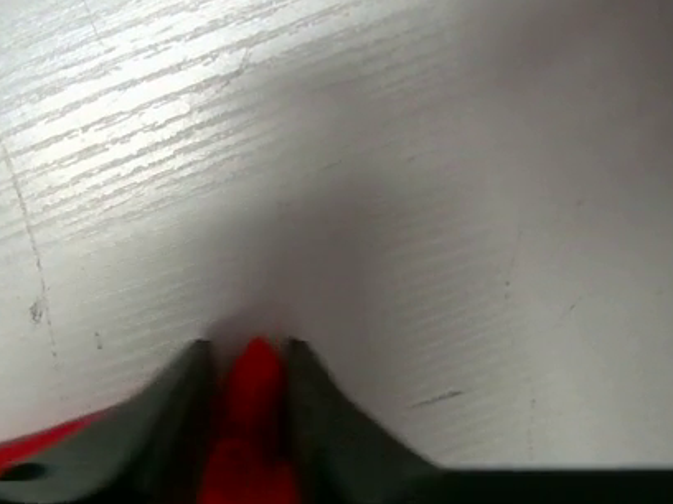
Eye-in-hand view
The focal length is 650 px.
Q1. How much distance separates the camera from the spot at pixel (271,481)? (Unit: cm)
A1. 14.8 cm

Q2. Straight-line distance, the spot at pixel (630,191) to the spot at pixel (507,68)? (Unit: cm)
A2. 3.9 cm

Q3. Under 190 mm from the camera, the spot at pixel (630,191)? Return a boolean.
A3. true

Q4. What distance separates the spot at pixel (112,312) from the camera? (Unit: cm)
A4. 14.4 cm

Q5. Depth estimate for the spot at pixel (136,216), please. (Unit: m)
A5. 0.140 m

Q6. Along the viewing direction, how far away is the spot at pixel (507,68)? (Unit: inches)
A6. 5.5 in

